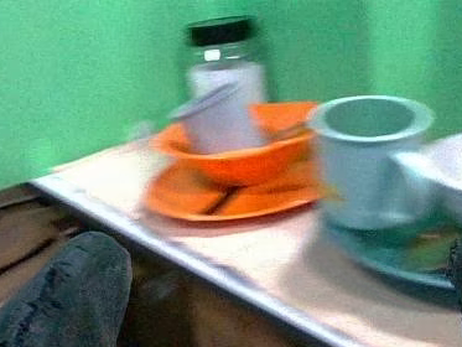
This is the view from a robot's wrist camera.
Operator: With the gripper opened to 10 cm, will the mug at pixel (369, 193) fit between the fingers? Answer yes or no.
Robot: yes
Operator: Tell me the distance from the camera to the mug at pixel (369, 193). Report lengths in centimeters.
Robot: It's roughly 34 cm from the lens.
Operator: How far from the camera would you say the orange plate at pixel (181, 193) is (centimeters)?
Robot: It's 50 cm away.
